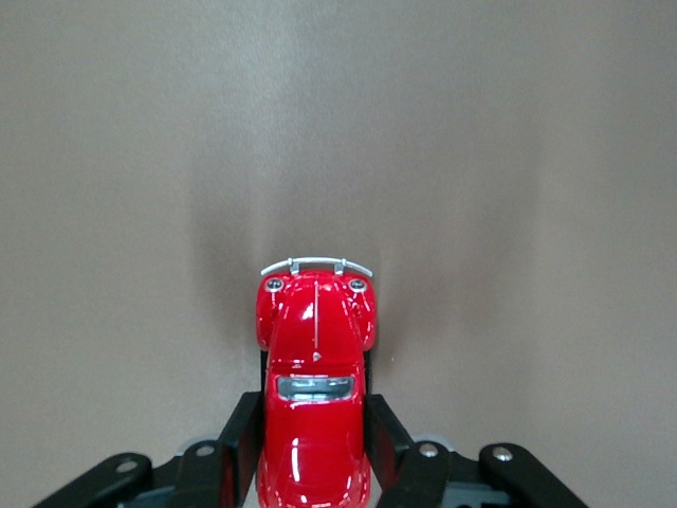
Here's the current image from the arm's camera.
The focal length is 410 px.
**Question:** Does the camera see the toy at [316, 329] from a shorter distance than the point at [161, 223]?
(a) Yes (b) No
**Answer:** (a) Yes

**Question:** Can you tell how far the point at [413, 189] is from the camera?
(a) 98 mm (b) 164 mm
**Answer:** (b) 164 mm

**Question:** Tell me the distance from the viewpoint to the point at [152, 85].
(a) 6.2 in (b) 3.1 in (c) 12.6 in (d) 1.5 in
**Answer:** (a) 6.2 in

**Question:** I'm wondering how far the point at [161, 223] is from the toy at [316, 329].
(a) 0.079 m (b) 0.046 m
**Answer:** (a) 0.079 m

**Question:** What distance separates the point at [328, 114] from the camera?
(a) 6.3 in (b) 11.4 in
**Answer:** (a) 6.3 in

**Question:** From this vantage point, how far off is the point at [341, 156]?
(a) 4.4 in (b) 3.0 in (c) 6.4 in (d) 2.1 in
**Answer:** (c) 6.4 in

